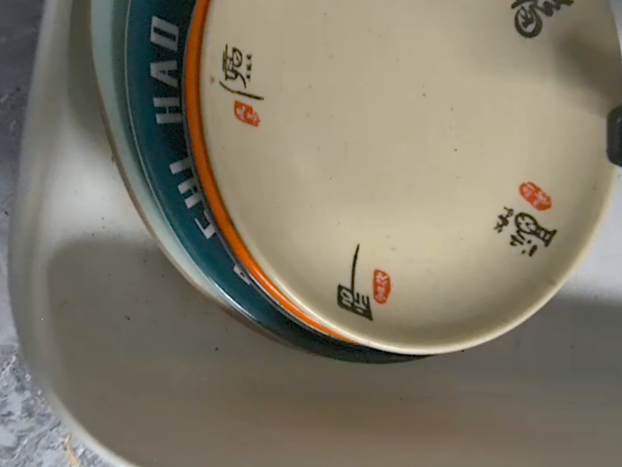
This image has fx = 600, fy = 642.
1. How far are the spot at (354, 114) and the spot at (591, 47) from each other? Measure in centimeters.
9.0 centimetres
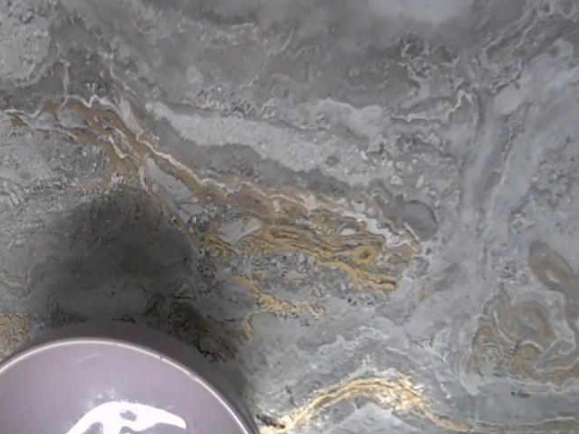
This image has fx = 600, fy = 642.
2. How far are the spot at (397, 39) and the spot at (505, 136) from each other? Measure in centimeters.
5.0 centimetres
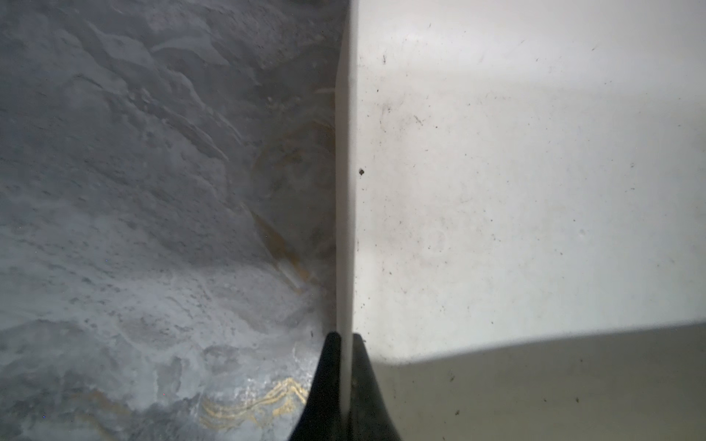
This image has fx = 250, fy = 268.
3. How far are the spot at (634, 257) and the spot at (271, 142) from each other? Measure in centimeters.
25.9 centimetres
